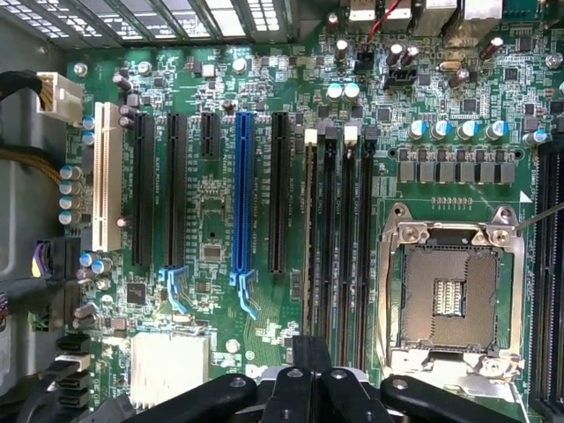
Measured in 3D, the distance from the point at column 239, row 345 to the empty cpu socket located at column 452, row 294 is 13 centimetres.
Measured in 3D, the distance from the point at column 159, row 142 to the point at column 394, row 212 is 14 centimetres.
Measured in 3D, the distance from the point at column 428, row 148 to the point at column 419, row 401 is 14 centimetres.
Measured in 3D, the distance from the point at column 481, row 248 to the point at column 25, row 389 is 28 centimetres.
In this image, the depth of the point at column 239, row 345 is roughly 21 centimetres.
The estimated depth of the empty cpu socket located at column 452, row 294 from the camera is 19 centimetres.
The estimated depth of the point at column 419, row 401 from the camera is 8 centimetres.
